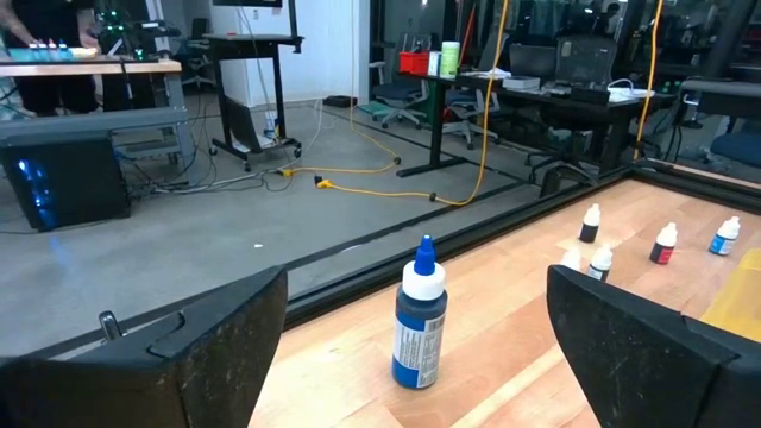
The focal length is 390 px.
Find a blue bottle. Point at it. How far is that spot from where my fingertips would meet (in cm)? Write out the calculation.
Where the fingertips would meet: at (419, 285), depth ≈ 11.0 cm
Blue bottle: at (419, 315), depth ≈ 24.7 cm
Forward = object depth - fingertip depth = 24.7 - 11.0 = 13.7 cm
Right of the fingertips ≈ 1.3 cm
Down from the fingertips ≈ 4.4 cm
Total distance = √(forward² + right² + down²) = √(13.7² + 1.3² + 4.4²) = 14.4 cm
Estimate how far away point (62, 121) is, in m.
2.041
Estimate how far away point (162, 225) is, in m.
2.142
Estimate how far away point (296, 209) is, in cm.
237.6
